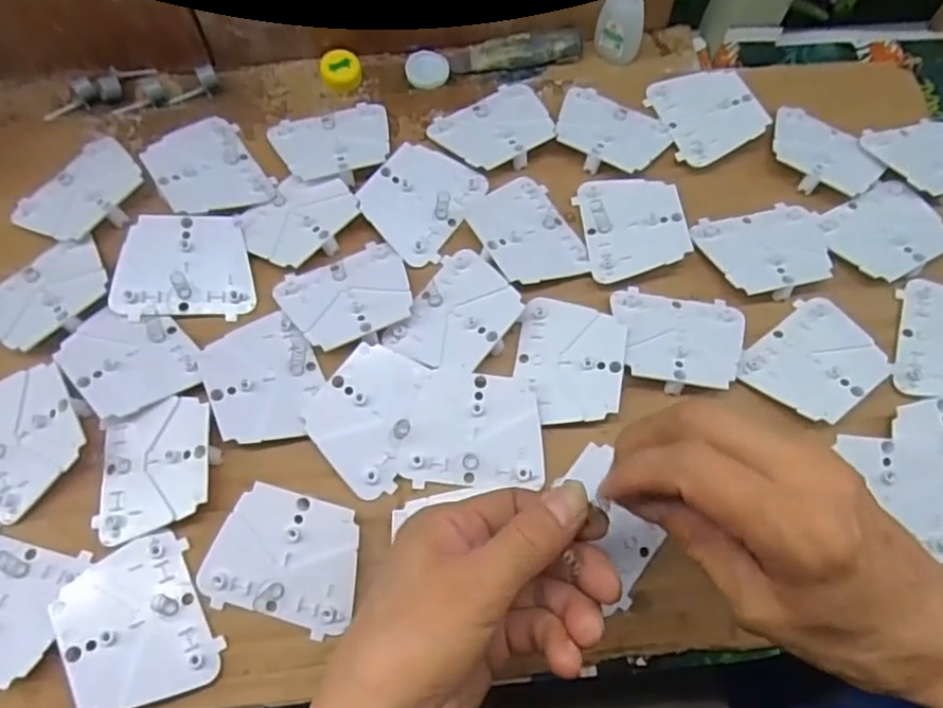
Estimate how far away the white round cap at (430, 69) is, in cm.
48.8
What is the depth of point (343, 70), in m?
0.481
